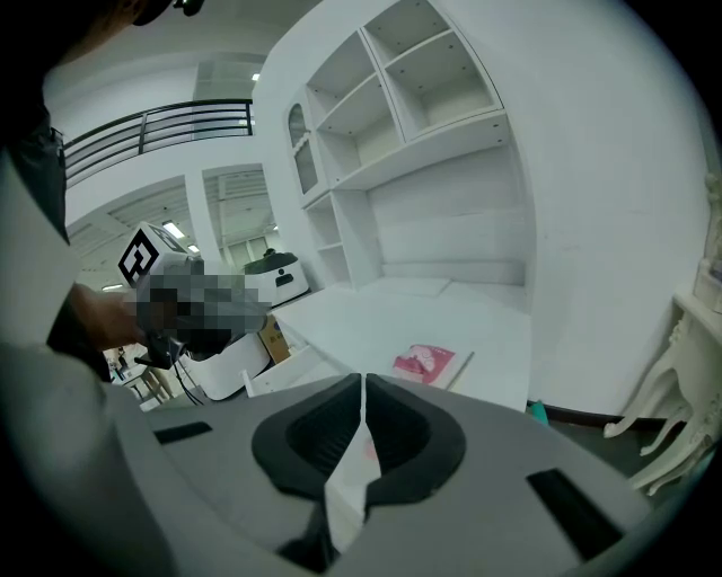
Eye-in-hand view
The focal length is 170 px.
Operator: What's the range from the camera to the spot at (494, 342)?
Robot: 315 millimeters
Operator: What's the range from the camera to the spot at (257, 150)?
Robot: 1685 millimeters
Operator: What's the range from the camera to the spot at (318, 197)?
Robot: 790 millimeters
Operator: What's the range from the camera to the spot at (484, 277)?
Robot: 599 millimeters
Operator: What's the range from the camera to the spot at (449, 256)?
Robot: 690 millimeters
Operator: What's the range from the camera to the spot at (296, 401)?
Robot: 66 millimeters
